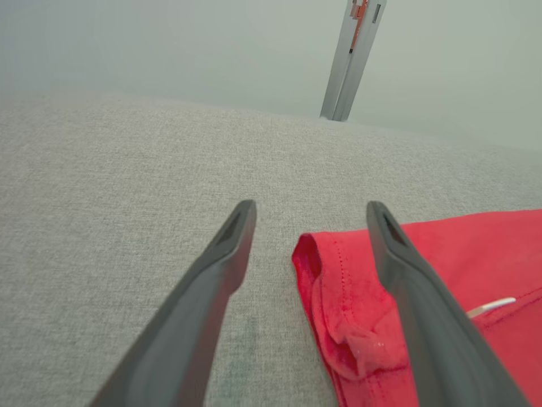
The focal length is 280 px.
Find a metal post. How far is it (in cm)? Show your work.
Pixel: (351, 63)
Opposite edges: (334, 52), (366, 62)
Apparent span = √((366 - 334)² + (62 - 52)²) = 34 px
Actual span ≈ 7.6 cm
Distance = focal length × actual span / apparent span = 280 × 7.6 / 34 = 62.6 cm
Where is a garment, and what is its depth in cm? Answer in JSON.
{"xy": [506, 266], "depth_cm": 21.3}
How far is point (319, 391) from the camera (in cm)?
13.6
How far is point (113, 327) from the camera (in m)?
0.138
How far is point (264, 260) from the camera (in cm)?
18.2
